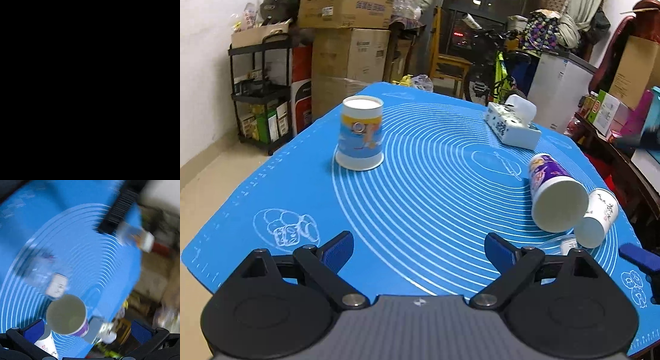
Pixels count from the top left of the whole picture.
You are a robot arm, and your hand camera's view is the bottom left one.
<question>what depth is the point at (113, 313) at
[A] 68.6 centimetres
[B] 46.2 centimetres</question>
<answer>A</answer>
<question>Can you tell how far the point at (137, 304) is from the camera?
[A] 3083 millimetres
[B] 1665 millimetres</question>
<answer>B</answer>
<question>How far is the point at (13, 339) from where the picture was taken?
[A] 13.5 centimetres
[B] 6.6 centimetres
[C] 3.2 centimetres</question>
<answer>B</answer>
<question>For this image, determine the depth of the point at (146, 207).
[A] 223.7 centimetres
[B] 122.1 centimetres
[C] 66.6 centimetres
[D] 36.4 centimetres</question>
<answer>B</answer>
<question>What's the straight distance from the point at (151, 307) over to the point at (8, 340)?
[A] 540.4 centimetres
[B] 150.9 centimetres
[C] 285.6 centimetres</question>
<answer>B</answer>
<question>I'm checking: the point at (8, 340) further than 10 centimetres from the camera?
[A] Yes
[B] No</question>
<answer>B</answer>
